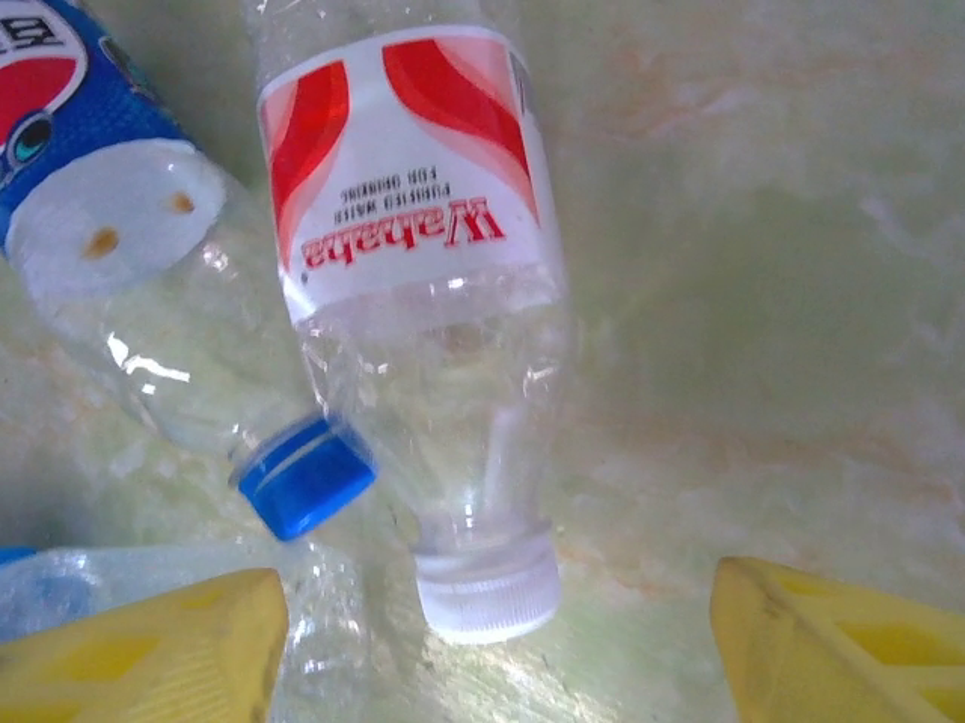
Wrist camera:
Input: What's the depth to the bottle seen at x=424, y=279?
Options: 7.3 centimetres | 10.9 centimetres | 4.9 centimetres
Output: 10.9 centimetres
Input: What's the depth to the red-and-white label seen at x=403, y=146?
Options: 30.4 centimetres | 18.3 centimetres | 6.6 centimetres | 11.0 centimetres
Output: 11.0 centimetres
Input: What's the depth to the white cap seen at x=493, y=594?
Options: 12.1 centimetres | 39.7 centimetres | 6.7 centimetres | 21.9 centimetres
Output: 12.1 centimetres
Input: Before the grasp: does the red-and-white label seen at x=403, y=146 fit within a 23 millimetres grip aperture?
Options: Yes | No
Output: No
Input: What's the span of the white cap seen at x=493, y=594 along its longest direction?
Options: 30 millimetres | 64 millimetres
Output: 30 millimetres
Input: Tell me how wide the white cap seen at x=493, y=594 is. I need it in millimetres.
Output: 19 millimetres
